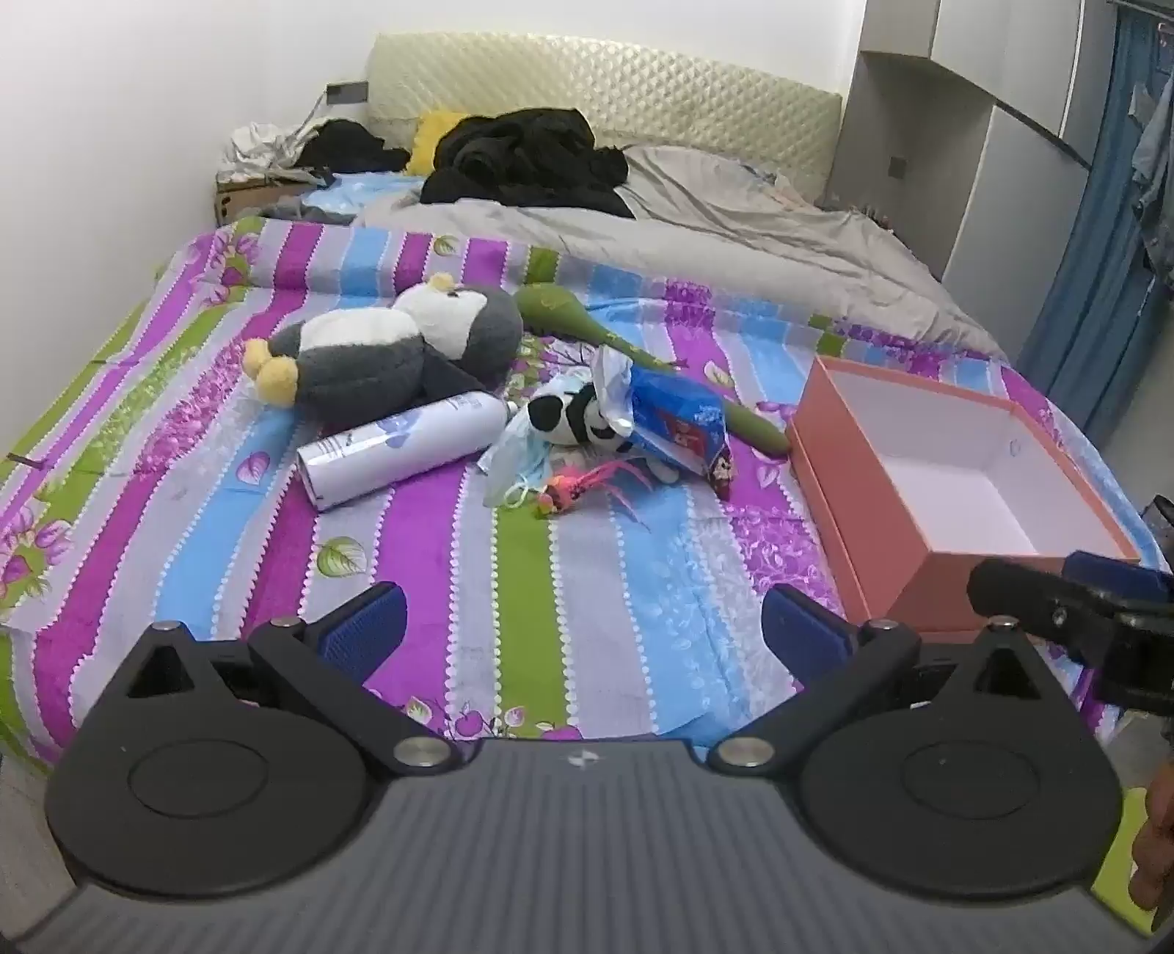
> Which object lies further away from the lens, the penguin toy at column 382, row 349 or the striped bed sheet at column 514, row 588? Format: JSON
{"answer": "penguin toy"}
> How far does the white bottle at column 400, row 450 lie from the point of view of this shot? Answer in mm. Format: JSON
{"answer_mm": 474}
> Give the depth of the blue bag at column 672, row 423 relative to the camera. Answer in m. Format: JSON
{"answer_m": 0.506}
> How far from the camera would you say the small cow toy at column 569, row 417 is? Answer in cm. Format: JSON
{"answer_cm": 52.1}
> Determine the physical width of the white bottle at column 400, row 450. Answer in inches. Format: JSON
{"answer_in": 2.3}
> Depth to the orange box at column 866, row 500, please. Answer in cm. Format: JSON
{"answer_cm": 42.1}
